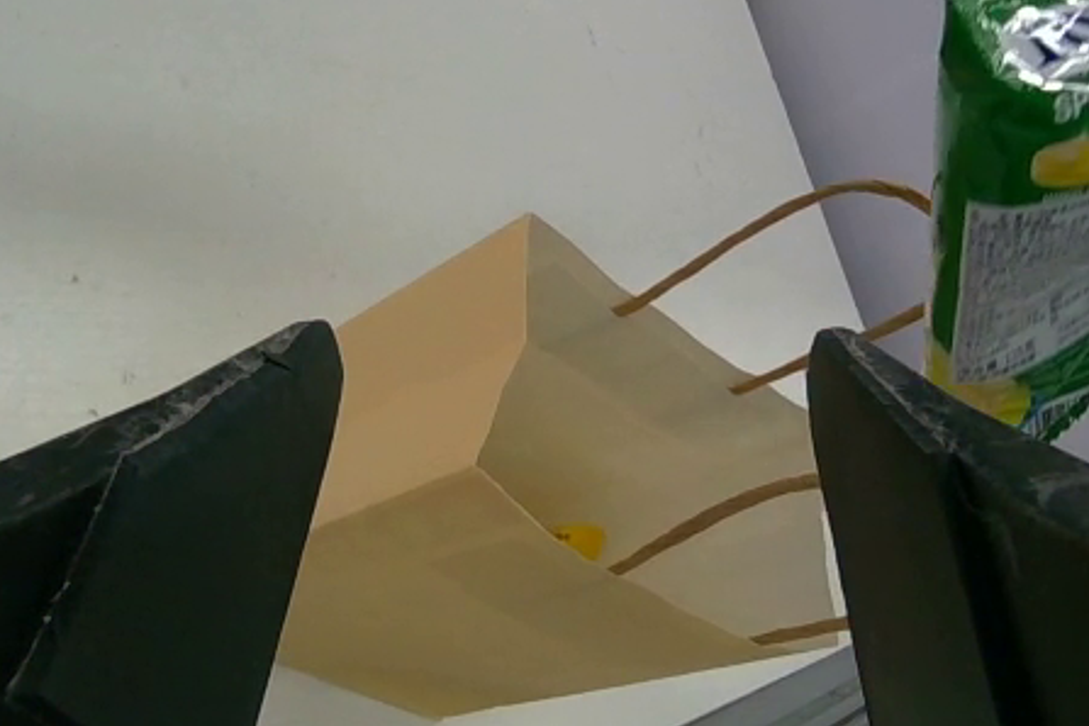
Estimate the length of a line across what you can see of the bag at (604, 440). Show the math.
True size ≈ 13.9 cm
Opposite edges: (586, 255), (629, 682)
Size in pixels = √((629 - 586)² + (682 - 255)²) = 429 px
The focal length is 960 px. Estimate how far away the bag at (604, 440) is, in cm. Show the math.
Distance from the camera = focal length · true size / size in pixels = 960 · 13.9 / 429 = 31.1 cm
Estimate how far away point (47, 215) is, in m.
0.38
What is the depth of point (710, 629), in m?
0.26
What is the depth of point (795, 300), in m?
0.80
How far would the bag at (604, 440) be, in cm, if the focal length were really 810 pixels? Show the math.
Distance from the camera = focal length · true size / size in pixels = 810 · 13.9 / 429 = 26.2 cm
